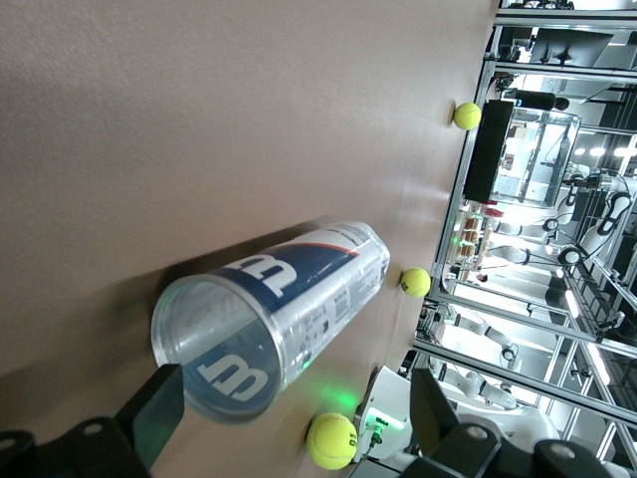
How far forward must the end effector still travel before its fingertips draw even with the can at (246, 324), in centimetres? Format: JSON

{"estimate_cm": 3.8}

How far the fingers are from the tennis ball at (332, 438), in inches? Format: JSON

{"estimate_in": 14.5}

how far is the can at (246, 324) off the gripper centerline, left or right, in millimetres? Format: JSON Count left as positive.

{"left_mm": 29}

